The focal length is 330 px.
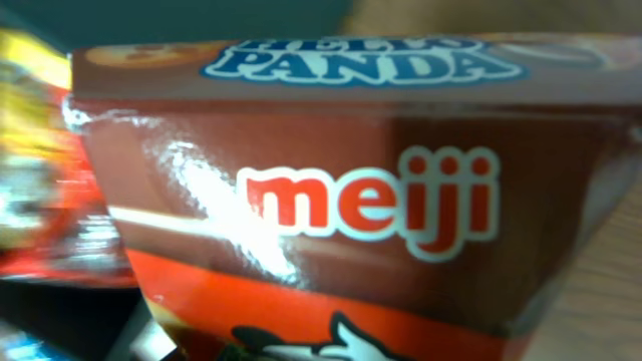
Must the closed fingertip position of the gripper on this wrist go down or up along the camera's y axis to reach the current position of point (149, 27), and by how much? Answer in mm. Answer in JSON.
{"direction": "up", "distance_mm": 128}

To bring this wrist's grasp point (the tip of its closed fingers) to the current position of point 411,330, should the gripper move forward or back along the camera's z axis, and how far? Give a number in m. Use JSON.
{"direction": "back", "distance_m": 0.040}

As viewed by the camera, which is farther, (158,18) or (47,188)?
(47,188)

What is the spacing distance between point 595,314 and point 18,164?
0.500 meters

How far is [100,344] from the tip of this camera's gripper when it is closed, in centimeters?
22.8

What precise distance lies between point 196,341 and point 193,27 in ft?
0.652

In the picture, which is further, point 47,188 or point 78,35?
point 47,188

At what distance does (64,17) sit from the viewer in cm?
18.5

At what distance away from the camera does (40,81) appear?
229 millimetres

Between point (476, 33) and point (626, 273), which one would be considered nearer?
point (476, 33)

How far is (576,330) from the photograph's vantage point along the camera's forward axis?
0.307 metres

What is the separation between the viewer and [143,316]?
0.246 m

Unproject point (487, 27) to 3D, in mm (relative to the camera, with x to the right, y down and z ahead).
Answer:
(134, -121, 257)

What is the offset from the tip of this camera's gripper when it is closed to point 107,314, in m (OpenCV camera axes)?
(-0.163, 0.070, 0.156)

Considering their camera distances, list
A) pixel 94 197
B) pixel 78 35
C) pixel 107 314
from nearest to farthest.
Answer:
pixel 78 35
pixel 94 197
pixel 107 314

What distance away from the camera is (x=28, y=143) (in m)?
0.226

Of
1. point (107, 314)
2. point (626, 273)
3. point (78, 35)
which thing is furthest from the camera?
point (626, 273)

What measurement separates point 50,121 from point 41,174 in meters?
0.041

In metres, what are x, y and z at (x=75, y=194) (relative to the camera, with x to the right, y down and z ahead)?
(-0.174, 0.011, 0.231)

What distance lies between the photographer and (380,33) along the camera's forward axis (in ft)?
0.845

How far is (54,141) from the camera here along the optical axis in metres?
0.226

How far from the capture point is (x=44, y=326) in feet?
0.752

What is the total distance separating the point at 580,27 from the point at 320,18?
208 millimetres

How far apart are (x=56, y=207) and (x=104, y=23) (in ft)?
0.462

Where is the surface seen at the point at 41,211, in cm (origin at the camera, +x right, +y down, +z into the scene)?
(-20.6, 2.4, 24.0)

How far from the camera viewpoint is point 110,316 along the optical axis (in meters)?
0.250
